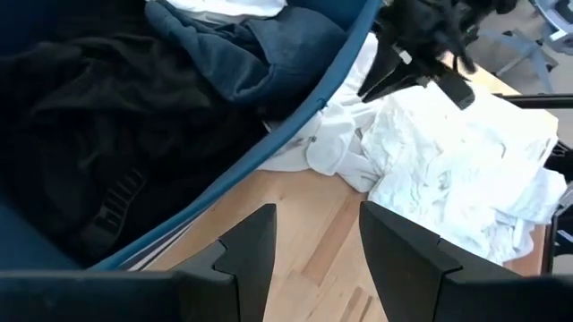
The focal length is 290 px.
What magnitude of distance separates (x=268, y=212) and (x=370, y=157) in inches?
15.15

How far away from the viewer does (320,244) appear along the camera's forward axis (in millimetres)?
415

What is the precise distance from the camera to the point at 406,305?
0.07 meters

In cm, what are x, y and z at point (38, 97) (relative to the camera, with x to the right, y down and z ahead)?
(-20.9, -5.6, 23.9)

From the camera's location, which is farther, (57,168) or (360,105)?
(360,105)

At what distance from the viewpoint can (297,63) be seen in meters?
0.28

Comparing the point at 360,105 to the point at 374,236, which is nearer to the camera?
the point at 374,236

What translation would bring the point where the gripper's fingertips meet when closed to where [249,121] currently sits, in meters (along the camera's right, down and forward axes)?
(-0.049, -0.061, 0.176)

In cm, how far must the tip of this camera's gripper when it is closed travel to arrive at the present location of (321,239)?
32.4

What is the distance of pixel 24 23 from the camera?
0.25 metres

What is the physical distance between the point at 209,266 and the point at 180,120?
0.21m

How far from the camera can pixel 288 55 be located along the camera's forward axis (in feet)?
0.89

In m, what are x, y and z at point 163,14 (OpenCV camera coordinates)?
(-0.113, -0.135, 0.259)

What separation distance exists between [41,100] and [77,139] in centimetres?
4.1

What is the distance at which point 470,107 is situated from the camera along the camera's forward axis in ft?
1.60

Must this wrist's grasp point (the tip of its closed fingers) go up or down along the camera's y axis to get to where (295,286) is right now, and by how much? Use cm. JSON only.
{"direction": "down", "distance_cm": 14.4}

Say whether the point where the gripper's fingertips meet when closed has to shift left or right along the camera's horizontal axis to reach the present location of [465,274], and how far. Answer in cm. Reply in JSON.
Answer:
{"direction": "right", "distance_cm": 2.4}

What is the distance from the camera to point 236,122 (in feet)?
0.89

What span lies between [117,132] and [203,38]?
0.366 feet

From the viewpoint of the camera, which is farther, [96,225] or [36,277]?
[96,225]

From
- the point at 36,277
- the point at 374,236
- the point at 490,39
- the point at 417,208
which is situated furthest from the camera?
the point at 490,39

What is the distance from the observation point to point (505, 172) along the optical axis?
0.43 m

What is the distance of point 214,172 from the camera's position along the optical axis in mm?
281

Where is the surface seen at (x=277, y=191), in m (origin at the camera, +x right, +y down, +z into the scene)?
(-0.016, 0.042, 0.433)

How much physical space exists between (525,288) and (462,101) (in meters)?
0.32

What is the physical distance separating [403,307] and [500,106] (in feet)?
1.80

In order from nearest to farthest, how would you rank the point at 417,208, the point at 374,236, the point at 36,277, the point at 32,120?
the point at 36,277 < the point at 374,236 < the point at 32,120 < the point at 417,208
